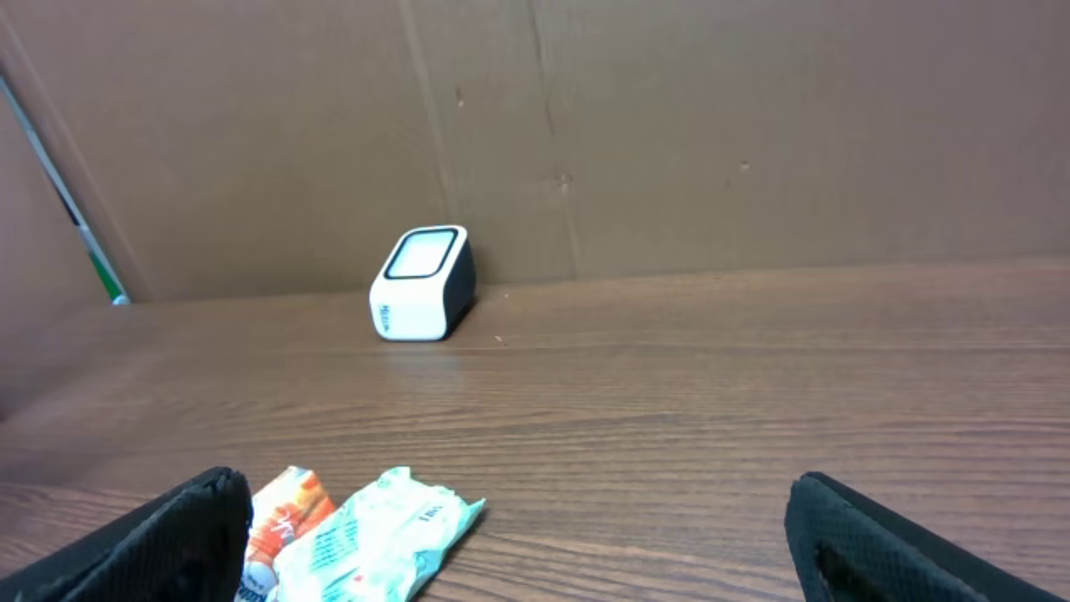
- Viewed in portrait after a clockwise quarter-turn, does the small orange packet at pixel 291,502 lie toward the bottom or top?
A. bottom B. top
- B
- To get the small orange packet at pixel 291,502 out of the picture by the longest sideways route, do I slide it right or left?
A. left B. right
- B
